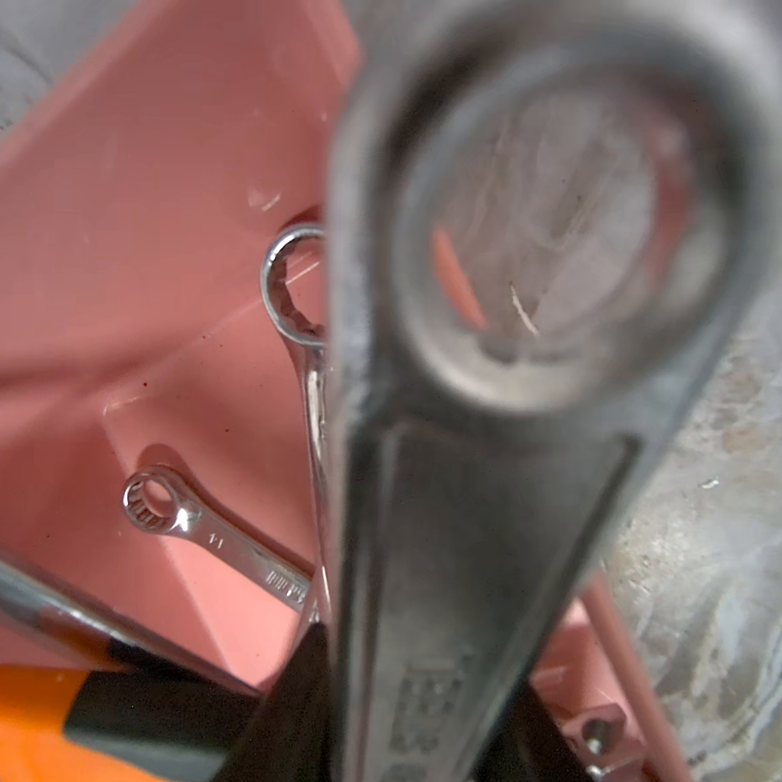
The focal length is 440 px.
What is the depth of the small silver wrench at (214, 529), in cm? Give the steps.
Physical size ≈ 7.2 cm
Edges: (126, 483), (308, 578)
Size in the image = √((308 - 126)² + (578 - 483)²) = 205 px
Distance = focal length × physical size / size in the image = 440 × 7.2 / 205 = 15.5 cm
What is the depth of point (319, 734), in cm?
7.3
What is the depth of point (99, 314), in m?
0.11
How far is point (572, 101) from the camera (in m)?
0.12
